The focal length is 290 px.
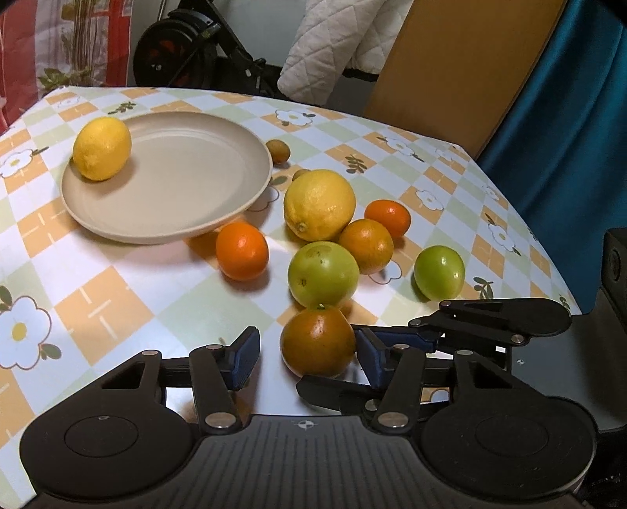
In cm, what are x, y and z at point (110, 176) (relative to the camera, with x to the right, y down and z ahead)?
(-17.2, -7.8, 20.8)

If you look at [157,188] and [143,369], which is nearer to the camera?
[143,369]

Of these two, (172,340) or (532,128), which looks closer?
(172,340)

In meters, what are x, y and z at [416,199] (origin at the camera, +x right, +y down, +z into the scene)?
(0.138, -0.083, 0.344)

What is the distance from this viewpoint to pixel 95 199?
198 millimetres

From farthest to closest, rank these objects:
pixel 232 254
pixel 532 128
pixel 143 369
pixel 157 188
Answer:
pixel 532 128, pixel 157 188, pixel 232 254, pixel 143 369

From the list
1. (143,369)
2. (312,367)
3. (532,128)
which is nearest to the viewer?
(143,369)

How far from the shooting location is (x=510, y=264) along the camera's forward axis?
12.89 inches

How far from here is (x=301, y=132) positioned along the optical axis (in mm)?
370

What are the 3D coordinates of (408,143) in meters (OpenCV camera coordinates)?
(0.181, -0.215, 0.464)

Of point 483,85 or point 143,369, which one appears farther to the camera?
point 483,85

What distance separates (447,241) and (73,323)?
359 millimetres

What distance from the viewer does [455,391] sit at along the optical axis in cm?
7.0

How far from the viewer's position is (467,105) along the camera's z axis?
538 mm

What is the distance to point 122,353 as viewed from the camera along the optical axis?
5.69 inches

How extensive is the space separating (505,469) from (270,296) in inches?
7.00

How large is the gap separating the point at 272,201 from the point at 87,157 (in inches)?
6.82

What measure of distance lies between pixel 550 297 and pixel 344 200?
0.355 meters

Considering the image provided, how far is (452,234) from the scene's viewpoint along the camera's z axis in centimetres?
32.0

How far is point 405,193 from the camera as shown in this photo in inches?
13.56

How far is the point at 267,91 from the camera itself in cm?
92.4

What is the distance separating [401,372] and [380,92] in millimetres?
695

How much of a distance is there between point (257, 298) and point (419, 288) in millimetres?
134
